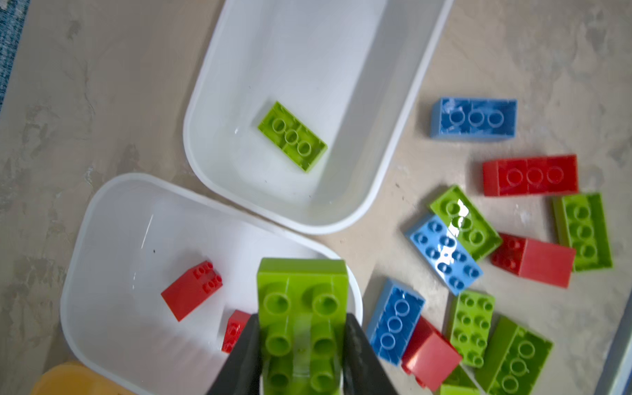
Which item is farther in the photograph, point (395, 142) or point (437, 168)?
point (437, 168)

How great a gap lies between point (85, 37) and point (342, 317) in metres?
0.397

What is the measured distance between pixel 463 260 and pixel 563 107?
16.6 cm

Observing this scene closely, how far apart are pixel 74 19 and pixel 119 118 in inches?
5.05

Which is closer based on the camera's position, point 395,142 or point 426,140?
point 395,142

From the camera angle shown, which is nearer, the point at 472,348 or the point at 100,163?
the point at 472,348

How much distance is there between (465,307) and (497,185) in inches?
4.31

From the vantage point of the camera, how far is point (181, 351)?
0.750 ft

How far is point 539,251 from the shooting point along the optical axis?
0.664 feet

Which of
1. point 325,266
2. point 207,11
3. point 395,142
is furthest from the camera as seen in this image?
point 207,11

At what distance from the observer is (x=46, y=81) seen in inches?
10.34

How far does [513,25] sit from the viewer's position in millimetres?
232

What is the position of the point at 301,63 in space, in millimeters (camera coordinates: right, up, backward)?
(-15, 130, -241)

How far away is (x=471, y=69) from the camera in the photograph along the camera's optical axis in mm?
234

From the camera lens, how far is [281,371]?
79 mm

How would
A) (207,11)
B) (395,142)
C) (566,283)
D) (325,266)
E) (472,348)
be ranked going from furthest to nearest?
(207,11)
(472,348)
(566,283)
(395,142)
(325,266)

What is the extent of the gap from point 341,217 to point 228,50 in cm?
16.4

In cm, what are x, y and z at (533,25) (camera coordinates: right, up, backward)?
(20.7, 15.4, -23.1)

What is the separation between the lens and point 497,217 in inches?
9.21

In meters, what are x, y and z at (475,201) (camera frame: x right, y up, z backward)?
(0.155, -0.003, -0.235)

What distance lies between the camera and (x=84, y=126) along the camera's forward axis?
26.0 cm

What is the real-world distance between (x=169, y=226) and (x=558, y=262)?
0.364 meters

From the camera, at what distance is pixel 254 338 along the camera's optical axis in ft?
0.256
